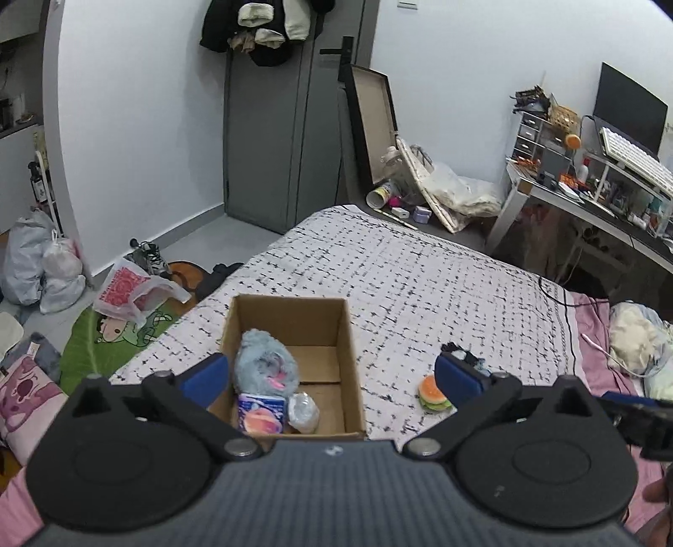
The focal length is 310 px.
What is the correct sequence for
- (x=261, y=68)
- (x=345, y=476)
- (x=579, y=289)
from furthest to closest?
(x=261, y=68), (x=579, y=289), (x=345, y=476)

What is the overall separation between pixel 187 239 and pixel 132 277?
544 millimetres

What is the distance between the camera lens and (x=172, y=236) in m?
1.479

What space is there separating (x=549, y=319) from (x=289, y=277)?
572 millimetres

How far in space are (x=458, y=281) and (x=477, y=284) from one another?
1.91 inches

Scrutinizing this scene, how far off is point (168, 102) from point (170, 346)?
49.39 inches

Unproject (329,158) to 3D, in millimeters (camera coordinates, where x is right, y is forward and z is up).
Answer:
(-14, 1369, 563)

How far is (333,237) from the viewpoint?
742 mm

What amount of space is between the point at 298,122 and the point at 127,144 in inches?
31.22

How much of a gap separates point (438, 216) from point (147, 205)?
1270 millimetres

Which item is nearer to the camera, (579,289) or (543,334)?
(543,334)

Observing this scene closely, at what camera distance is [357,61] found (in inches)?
42.06

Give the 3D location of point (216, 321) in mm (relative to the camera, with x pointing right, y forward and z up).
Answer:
(-189, 484, -67)

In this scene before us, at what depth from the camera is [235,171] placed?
1649 millimetres

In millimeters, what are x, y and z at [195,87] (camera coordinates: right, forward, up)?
(-669, 1213, 943)

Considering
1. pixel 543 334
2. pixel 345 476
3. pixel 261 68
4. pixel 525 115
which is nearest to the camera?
pixel 345 476

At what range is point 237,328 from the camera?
16.46 inches

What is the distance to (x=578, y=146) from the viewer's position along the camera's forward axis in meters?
0.725

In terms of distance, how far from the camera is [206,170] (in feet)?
5.053

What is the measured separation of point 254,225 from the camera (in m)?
1.749

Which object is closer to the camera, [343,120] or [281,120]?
[343,120]

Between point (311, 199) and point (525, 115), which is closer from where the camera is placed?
point (525, 115)

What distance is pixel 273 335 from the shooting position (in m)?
0.452
